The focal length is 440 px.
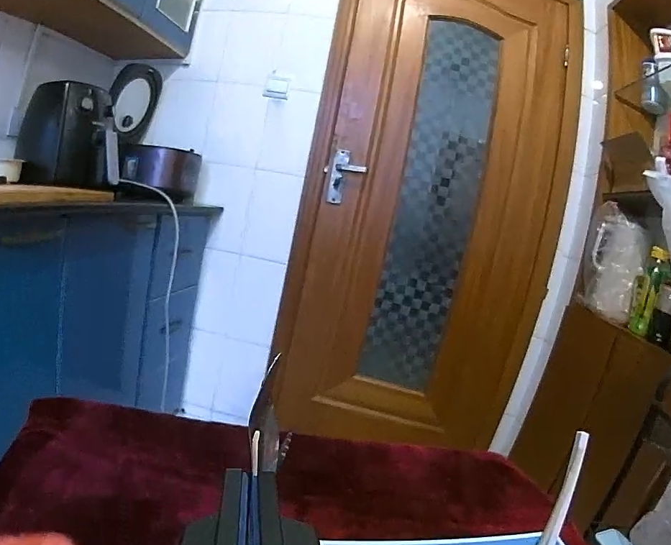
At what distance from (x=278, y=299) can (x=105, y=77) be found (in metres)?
1.04

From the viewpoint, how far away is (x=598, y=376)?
97.4 centimetres

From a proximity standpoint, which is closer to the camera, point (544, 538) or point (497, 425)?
point (544, 538)

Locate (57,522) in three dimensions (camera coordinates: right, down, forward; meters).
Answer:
(-0.193, 0.170, 0.229)

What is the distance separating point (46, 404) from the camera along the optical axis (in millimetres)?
374

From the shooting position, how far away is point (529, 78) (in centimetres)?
132.7

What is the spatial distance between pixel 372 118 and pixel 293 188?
34.9cm

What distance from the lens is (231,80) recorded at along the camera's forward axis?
4.630ft

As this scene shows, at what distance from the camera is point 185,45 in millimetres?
1350

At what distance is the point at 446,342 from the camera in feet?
4.75

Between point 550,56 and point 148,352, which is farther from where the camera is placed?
point 550,56

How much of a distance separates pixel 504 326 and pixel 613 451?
2.136 ft

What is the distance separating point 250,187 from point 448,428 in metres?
1.07

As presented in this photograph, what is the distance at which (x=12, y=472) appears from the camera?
259 mm

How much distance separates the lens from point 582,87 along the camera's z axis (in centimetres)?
131.7

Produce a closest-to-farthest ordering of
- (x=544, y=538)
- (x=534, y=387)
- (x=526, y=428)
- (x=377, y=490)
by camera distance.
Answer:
1. (x=544, y=538)
2. (x=377, y=490)
3. (x=526, y=428)
4. (x=534, y=387)

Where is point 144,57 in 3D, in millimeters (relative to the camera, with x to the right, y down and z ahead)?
(-628, -812, 1370)

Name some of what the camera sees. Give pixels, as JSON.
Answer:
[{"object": "thin knife-like blade", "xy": [267, 411]}]
